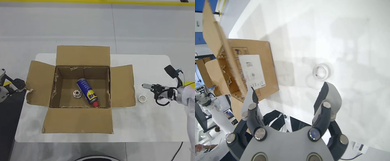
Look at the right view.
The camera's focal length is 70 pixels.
Operator: Depth of pixel (353, 78) from the viewer?
Options: 18.5 centimetres | 30.9 centimetres
Robot: 18.5 centimetres
Operator: For the log: distance between pixel (304, 61) and pixel (322, 84)?
Options: 5.9 centimetres | 9.7 centimetres
Robot: 9.7 centimetres
Operator: Give me the depth of pixel (304, 61).
Options: 25.8 centimetres | 43.2 centimetres
Robot: 25.8 centimetres
Operator: Now find how far pixel (353, 78) is from pixel (331, 63).
Options: 6.6 centimetres | 13.2 centimetres
Robot: 6.6 centimetres
Operator: please estimate depth for pixel (322, 84)
Options: 24.1 centimetres | 36.0 centimetres
Robot: 24.1 centimetres
Operator: Which object lies further away from the lens, pixel (367, 37) or pixel (318, 81)?
Options: pixel (318, 81) | pixel (367, 37)
Robot: pixel (318, 81)
Operator: Say the depth of pixel (248, 125).
Options: 6.6 centimetres | 3.8 centimetres
Robot: 6.6 centimetres
